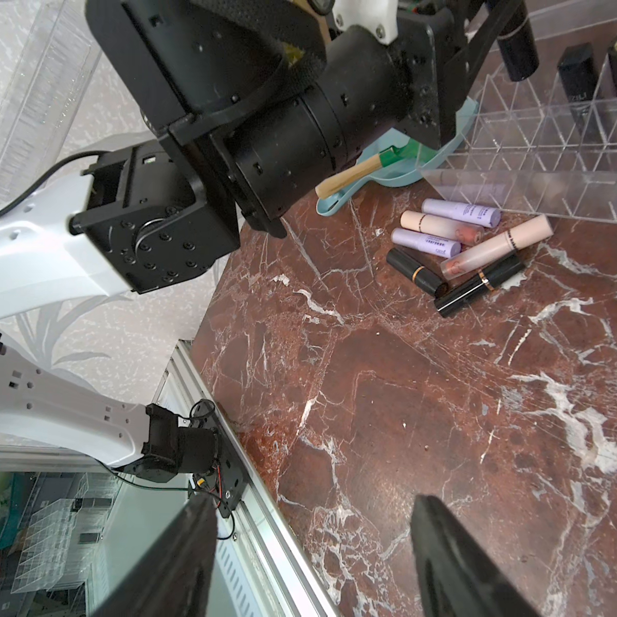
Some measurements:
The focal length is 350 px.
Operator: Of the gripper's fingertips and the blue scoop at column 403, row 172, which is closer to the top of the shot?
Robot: The blue scoop at column 403, row 172 is nearer the top of the shot than the gripper's fingertips.
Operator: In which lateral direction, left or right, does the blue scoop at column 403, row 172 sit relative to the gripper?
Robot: Going by the photo, right.
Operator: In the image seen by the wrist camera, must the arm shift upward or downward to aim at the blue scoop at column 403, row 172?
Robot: Up in the wrist-cam view.
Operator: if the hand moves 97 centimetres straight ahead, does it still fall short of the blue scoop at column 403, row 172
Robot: no
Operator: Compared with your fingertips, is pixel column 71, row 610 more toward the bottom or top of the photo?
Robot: Pixel column 71, row 610 is closer to the bottom edge than the fingertips.
